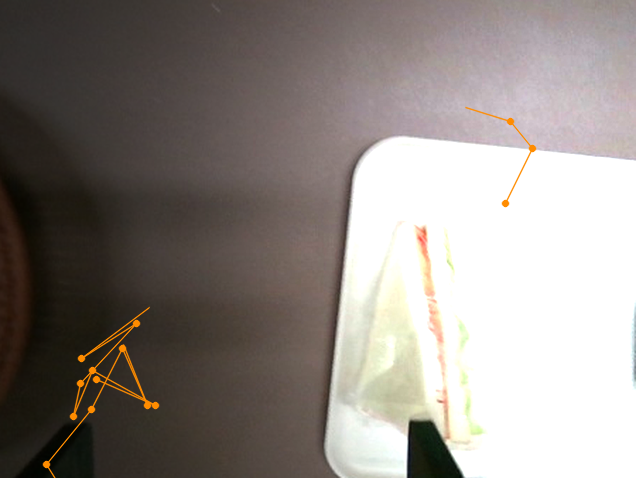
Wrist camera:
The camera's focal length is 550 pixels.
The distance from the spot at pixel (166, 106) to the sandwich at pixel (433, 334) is 244 millimetres.
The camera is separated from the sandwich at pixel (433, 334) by 373 millimetres.
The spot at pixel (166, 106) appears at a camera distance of 385 millimetres.
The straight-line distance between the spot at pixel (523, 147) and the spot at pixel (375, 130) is 108 millimetres.
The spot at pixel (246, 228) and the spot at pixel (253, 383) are 120 millimetres apart.
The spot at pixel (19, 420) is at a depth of 429 millimetres.
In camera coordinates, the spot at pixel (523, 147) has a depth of 388 millimetres.
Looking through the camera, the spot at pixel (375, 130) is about 387 millimetres away.
